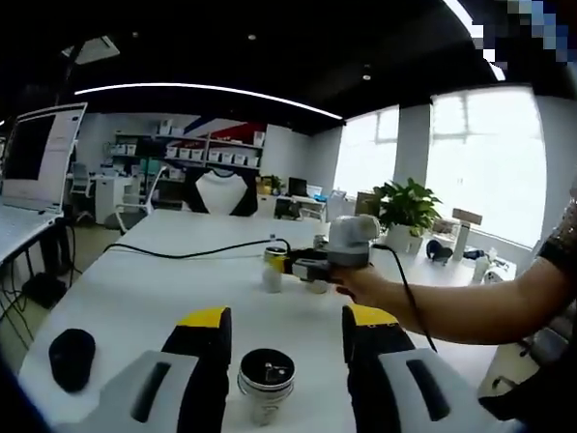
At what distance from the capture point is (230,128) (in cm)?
485.1

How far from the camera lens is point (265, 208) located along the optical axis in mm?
2941

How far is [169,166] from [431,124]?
5.428m

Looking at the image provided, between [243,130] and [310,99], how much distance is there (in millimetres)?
2057

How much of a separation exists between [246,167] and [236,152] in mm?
505

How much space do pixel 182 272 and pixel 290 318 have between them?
25.9 cm

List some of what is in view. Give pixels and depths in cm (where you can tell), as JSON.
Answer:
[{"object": "laptop", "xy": [31, 172]}, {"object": "black mouse", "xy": [72, 359]}, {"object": "small glass seasoning bottle", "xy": [266, 383]}, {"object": "potted plant", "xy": [408, 209], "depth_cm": 86.6}, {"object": "white table", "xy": [147, 298], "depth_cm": 27.3}]

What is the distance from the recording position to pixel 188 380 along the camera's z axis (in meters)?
0.042

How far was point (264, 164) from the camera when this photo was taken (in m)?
5.143

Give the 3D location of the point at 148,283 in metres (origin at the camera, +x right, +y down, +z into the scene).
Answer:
(-0.277, 0.132, 0.316)

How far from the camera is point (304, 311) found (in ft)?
1.142

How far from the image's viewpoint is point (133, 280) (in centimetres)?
30.5

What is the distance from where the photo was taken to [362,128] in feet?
11.837

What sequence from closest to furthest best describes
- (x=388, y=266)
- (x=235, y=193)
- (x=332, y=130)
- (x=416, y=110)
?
1. (x=388, y=266)
2. (x=235, y=193)
3. (x=416, y=110)
4. (x=332, y=130)

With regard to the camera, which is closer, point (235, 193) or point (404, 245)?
point (404, 245)

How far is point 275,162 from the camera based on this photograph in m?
5.256

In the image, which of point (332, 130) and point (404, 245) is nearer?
point (404, 245)

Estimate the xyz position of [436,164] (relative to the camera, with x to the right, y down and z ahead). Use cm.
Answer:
(196.9, -69.5, 212.2)
